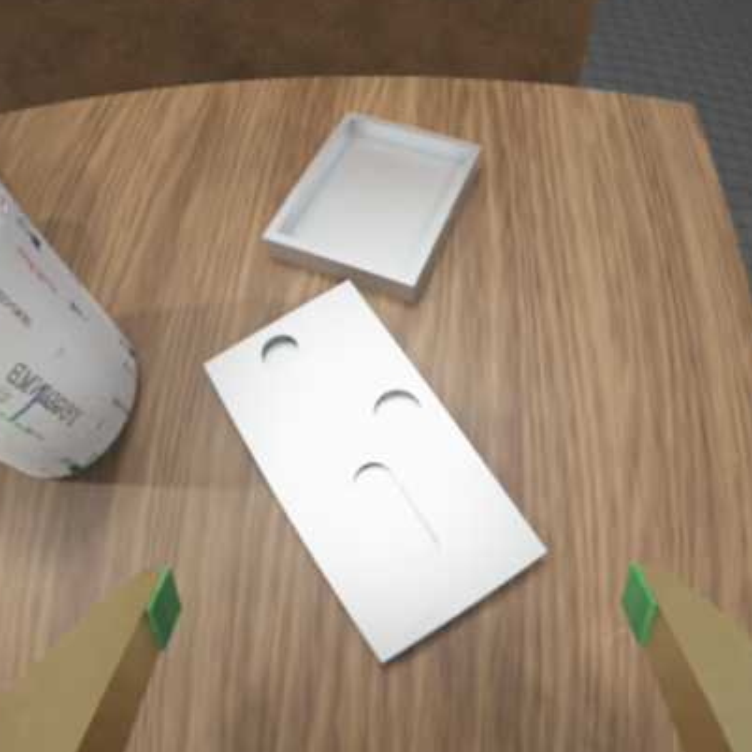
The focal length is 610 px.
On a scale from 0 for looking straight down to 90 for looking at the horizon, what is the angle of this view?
~24 deg
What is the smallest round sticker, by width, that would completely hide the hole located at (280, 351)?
~15 mm
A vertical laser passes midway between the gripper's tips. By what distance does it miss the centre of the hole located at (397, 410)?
~68 mm
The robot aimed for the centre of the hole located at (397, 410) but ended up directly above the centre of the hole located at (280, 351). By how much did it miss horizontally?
~50 mm
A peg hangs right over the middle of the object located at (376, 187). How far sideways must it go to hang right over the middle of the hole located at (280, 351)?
~85 mm
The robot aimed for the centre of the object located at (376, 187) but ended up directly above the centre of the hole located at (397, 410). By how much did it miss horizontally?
~102 mm
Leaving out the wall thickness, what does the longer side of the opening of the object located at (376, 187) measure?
~75 mm
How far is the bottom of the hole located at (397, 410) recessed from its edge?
~7 mm
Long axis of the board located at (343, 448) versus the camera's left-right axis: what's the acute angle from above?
~58 deg
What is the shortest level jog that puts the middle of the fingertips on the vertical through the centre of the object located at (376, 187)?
~171 mm
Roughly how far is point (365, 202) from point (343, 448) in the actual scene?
~115 mm
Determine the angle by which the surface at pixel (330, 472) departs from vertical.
~90 deg
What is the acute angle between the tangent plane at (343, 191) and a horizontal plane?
~0 deg
